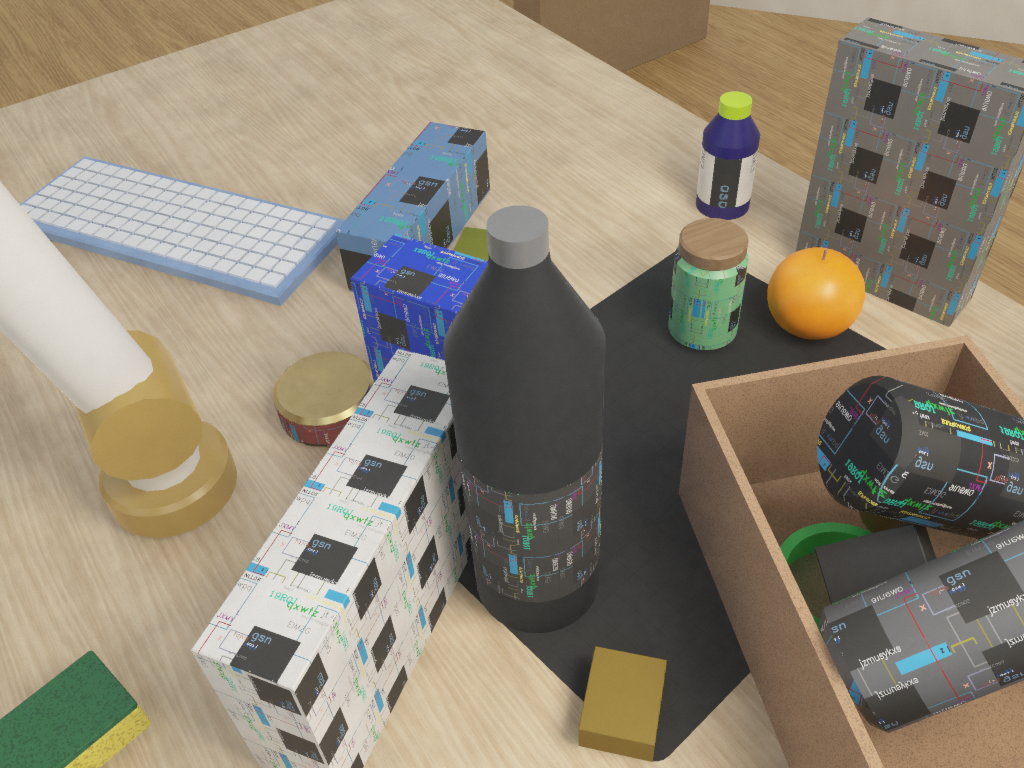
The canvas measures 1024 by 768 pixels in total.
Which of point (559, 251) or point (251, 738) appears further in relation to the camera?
point (559, 251)

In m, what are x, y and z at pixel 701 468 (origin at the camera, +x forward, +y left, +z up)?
(0.651, -0.131, -0.058)

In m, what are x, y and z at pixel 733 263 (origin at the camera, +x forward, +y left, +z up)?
(0.762, -0.179, 0.097)

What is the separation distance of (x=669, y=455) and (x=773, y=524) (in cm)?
9.9

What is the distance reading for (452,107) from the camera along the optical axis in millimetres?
1149

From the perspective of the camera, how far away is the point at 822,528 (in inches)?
26.08

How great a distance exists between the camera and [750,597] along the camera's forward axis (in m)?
0.592

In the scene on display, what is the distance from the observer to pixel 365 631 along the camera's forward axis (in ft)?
1.766

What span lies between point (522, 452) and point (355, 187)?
0.613 metres

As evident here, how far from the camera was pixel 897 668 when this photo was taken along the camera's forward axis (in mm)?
472

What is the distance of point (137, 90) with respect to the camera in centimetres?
122.0

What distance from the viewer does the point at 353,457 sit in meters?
0.570

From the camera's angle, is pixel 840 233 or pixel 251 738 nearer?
pixel 251 738

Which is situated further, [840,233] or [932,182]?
[840,233]

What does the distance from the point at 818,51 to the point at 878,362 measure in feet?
7.518

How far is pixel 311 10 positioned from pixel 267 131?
32.9cm

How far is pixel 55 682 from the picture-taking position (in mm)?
605

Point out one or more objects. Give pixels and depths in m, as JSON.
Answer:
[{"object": "bottle", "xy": [529, 429], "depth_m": 0.496}, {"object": "box", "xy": [347, 581], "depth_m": 0.509}]
